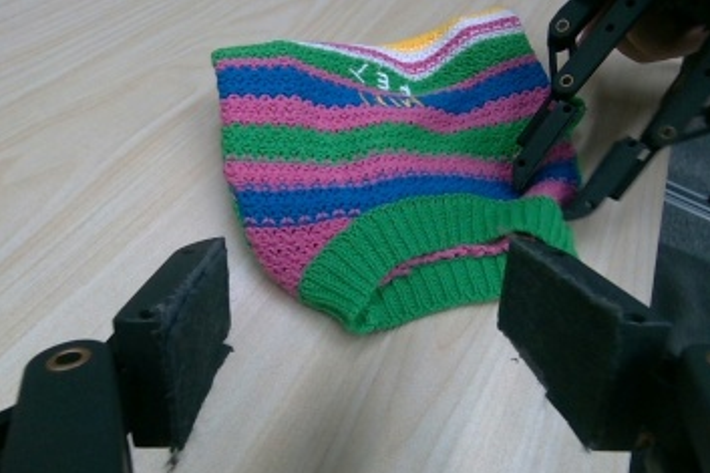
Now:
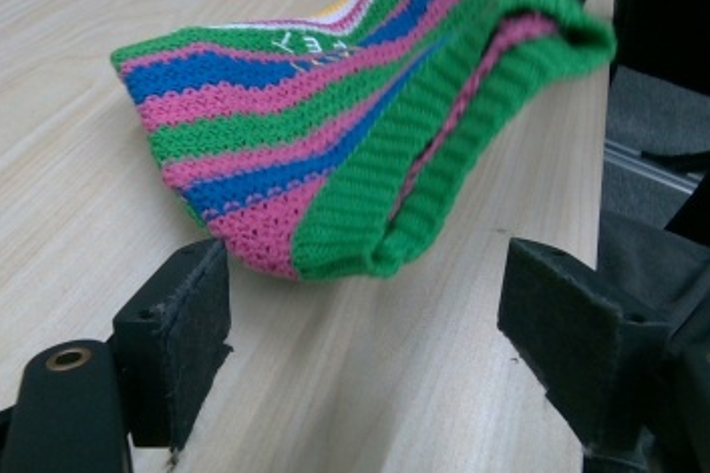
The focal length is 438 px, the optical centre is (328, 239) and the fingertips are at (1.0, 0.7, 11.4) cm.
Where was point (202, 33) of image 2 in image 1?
[291, 47]
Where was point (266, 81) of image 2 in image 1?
[333, 102]
